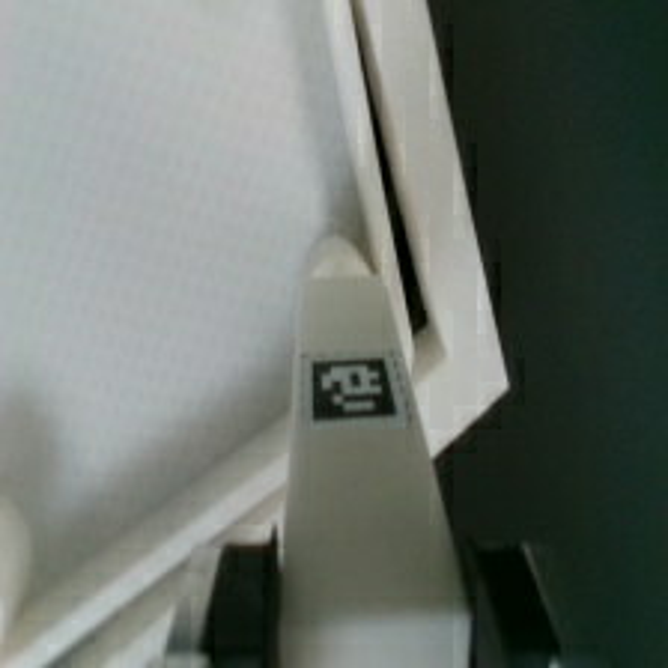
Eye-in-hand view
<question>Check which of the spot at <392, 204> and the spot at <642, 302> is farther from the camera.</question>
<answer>the spot at <642, 302></answer>
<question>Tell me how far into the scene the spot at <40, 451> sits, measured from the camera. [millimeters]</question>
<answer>roughly 203mm</answer>
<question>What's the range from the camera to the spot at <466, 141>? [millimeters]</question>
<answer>roughly 204mm</answer>
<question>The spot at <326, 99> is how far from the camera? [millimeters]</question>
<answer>roughly 195mm</answer>
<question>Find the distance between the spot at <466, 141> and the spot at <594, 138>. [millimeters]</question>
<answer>roughly 59mm</answer>
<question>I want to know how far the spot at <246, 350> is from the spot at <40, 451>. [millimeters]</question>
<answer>roughly 91mm</answer>
